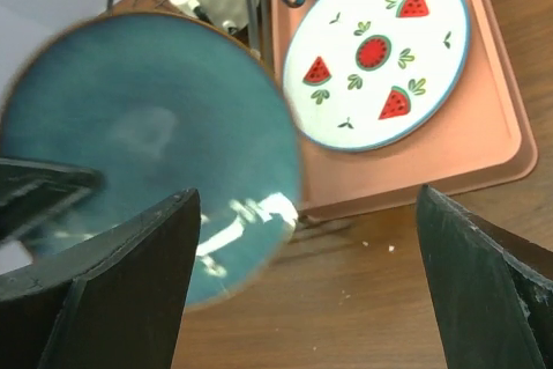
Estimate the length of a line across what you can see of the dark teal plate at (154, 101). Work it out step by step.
Physical size ≈ 20.8 cm
Edges: (6, 104), (299, 196)
Size in pixels = √((299 − 6)² + (196 − 104)²) = 307 px
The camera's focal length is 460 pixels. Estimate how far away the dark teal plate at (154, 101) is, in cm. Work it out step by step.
Depth = focal length × physical size / size in pixels = 460 × 20.8 / 307 = 31.2 cm
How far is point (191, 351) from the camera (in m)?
0.52
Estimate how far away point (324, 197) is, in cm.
45.3
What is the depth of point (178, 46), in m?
0.30
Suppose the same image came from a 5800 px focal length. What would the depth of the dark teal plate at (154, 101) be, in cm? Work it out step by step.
Depth = focal length × physical size / size in pixels = 5800 × 20.8 / 307 = 393.0 cm
